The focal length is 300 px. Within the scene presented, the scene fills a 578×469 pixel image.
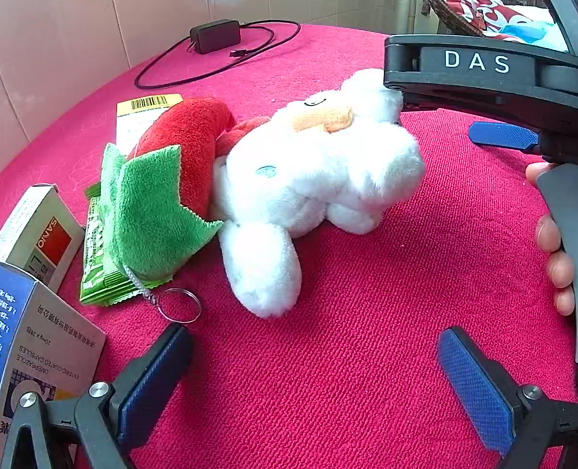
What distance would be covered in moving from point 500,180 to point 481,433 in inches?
6.41

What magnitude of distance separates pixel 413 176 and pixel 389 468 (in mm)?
102

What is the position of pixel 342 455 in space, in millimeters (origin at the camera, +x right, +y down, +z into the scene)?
(17, 76, 80)

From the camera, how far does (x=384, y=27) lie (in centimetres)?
129.5

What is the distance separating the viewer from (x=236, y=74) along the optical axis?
0.935 feet

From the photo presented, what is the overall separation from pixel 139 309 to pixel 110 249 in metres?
0.045

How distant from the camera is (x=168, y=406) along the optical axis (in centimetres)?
9.4

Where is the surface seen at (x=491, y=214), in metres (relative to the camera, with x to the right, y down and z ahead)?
(0.116, -0.013, 0.141)

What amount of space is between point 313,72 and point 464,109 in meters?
0.220

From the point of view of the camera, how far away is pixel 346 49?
0.321 meters

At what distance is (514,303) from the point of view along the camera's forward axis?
10.7cm

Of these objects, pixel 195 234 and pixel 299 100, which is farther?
pixel 299 100

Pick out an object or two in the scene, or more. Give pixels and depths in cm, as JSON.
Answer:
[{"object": "pink tablecloth", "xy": [343, 366], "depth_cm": 10.1}, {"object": "green snack packet", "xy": [100, 262], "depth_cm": 12.7}, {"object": "white plush toy", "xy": [313, 165], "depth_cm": 9.9}]

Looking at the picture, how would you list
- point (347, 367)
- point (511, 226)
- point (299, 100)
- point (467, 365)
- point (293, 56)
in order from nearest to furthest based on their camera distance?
1. point (467, 365)
2. point (347, 367)
3. point (511, 226)
4. point (299, 100)
5. point (293, 56)

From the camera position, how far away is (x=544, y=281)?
111mm

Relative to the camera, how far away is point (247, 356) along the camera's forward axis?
10.7cm

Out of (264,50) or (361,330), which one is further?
(264,50)

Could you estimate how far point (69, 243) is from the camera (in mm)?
141
